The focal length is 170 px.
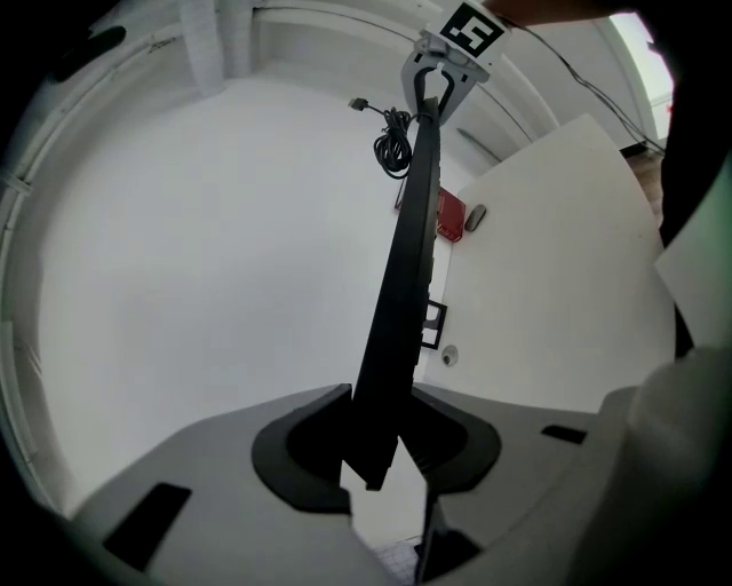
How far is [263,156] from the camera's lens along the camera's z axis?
0.407 meters

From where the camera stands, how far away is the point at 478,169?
757mm

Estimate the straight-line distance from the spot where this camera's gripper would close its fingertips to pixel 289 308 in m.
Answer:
0.377

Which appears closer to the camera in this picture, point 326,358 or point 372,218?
point 326,358

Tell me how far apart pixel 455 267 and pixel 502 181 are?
35.1 cm

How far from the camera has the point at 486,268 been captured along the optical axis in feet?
1.457

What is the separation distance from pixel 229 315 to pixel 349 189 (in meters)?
0.504

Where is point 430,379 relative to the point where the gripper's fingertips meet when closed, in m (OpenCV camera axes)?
(0.196, 0.218, 0.401)

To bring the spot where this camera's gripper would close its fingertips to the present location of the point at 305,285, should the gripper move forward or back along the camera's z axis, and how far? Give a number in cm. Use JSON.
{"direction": "forward", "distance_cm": 33.0}

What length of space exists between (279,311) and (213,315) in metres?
0.179

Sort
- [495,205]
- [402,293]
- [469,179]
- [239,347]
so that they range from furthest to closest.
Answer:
1. [469,179]
2. [495,205]
3. [239,347]
4. [402,293]

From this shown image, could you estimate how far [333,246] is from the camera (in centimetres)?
47.2

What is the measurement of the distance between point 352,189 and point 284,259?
31.0 cm

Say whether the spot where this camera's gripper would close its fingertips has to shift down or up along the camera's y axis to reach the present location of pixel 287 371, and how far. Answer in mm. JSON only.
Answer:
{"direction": "down", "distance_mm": 145}

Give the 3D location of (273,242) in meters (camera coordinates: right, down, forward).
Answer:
(-0.250, -0.144, 0.417)

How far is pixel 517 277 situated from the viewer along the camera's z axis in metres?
0.344

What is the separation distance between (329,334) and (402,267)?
1.287 ft

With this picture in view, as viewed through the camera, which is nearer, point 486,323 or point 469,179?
point 486,323

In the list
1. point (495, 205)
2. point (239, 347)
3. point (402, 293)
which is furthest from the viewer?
point (495, 205)

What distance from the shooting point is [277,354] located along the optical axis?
1.325 ft

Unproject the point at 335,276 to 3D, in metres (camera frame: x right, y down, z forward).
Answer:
(-0.089, -0.054, 0.470)

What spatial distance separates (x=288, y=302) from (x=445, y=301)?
1.632 ft

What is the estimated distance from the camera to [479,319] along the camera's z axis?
1.376 feet

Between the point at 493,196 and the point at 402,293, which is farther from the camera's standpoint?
the point at 493,196

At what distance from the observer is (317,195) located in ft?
1.518

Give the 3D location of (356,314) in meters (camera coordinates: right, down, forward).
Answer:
(-0.032, 0.051, 0.483)

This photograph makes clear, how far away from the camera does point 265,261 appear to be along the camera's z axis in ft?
1.338
